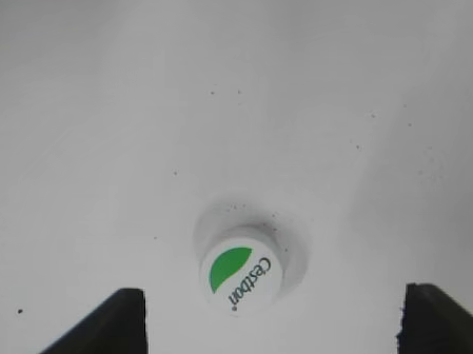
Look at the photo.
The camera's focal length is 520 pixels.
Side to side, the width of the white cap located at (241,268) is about 0.029 m.
